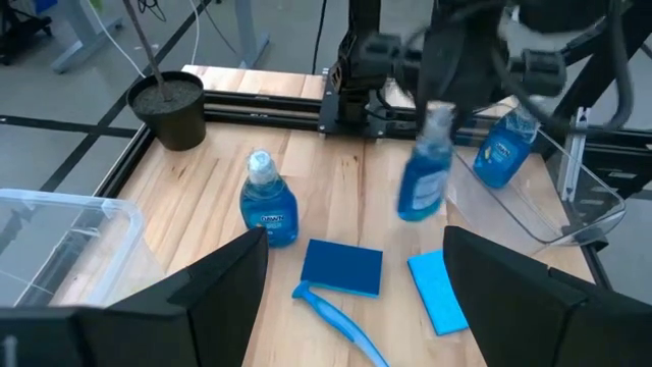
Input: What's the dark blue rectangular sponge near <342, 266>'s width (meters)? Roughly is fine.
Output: 0.06 m
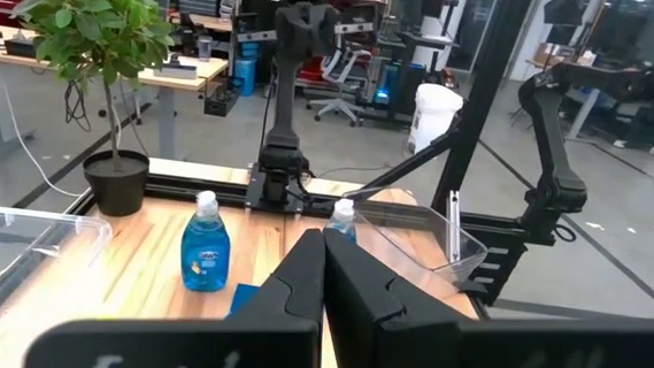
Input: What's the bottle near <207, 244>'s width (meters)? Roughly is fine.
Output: 0.07 m
